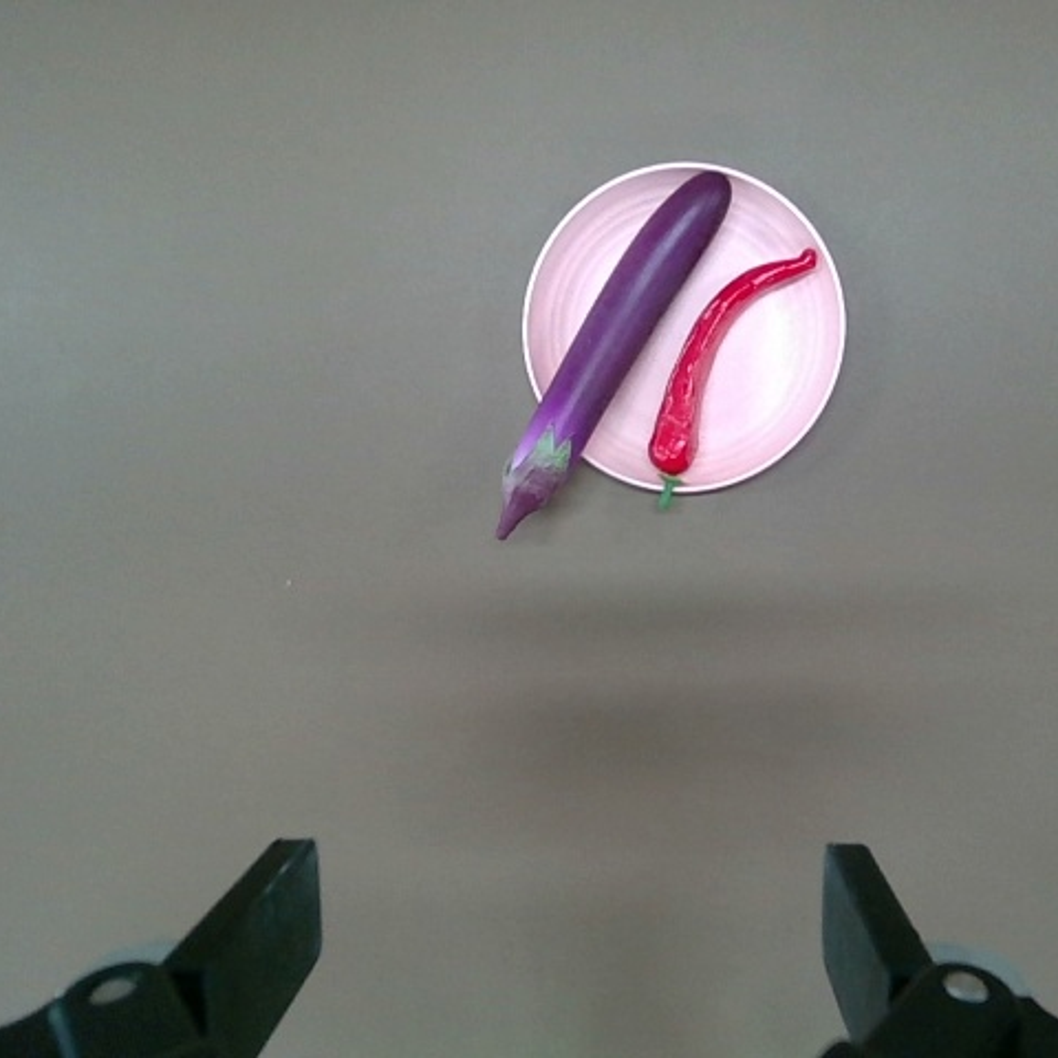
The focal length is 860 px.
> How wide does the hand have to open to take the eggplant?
approximately 0.036m
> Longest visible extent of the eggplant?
approximately 0.249m
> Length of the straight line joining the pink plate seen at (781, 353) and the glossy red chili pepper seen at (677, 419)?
approximately 0.078m
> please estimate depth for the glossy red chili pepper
approximately 0.518m
